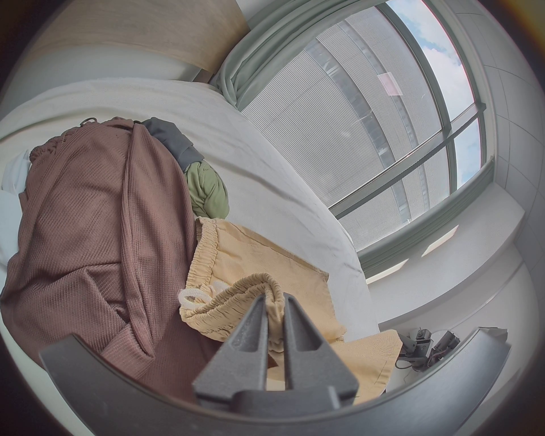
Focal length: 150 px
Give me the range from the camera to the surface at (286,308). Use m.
0.069 meters

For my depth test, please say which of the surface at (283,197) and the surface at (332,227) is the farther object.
The surface at (332,227)

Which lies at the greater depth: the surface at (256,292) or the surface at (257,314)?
The surface at (256,292)

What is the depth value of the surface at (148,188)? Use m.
0.149 meters

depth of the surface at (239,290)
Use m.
0.097 meters

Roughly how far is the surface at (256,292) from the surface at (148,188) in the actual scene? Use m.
0.180 meters

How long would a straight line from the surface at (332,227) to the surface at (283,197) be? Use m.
0.640 meters

